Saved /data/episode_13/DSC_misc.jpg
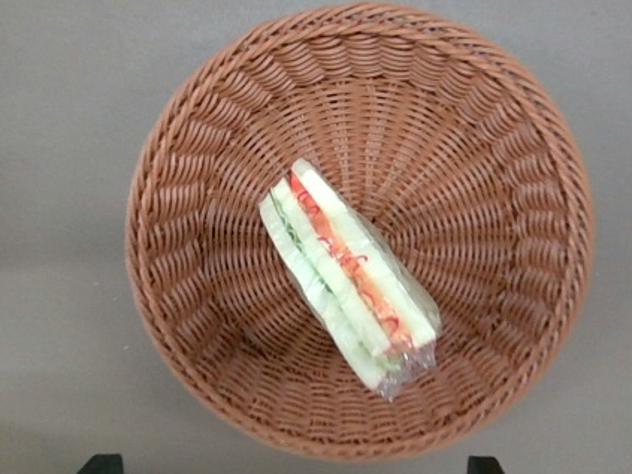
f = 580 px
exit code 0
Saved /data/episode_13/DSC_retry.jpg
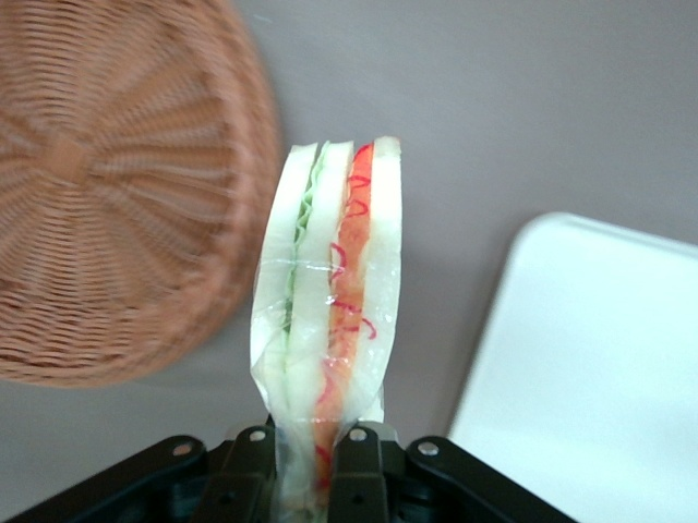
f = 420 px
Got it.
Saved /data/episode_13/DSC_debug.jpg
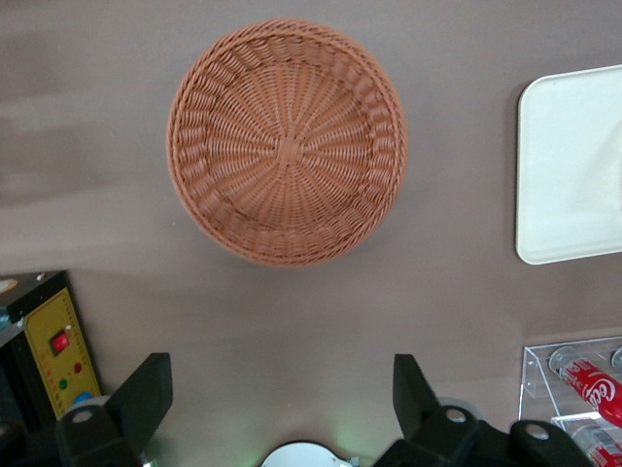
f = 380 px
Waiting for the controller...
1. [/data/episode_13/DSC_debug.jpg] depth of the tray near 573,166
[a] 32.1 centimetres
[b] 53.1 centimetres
b
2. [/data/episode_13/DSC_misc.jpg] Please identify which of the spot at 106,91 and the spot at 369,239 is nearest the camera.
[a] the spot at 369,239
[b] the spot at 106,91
a
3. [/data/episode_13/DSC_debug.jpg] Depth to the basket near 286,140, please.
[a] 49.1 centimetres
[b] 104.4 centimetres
a
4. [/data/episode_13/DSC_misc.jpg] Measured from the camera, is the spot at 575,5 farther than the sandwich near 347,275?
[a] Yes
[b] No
a
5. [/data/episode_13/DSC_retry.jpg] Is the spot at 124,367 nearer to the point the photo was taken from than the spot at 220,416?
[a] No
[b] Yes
b
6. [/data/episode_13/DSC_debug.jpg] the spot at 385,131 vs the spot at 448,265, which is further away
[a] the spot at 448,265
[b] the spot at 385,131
a
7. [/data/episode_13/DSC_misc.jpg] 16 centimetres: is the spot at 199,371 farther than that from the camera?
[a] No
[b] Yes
b
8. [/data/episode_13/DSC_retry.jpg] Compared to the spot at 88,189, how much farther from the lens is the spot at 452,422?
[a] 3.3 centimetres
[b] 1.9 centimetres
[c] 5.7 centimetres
c
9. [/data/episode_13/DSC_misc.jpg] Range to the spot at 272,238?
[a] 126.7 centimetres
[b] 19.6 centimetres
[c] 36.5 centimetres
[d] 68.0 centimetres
c
